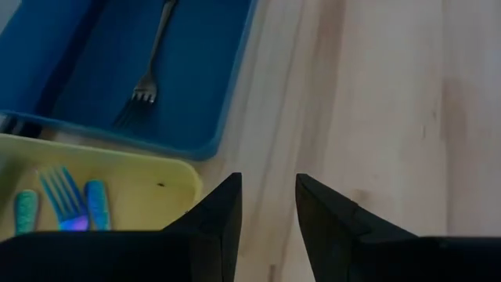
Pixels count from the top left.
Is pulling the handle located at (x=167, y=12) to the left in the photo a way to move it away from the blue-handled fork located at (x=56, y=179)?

no

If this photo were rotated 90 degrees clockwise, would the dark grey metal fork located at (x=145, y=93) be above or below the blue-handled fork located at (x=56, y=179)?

below

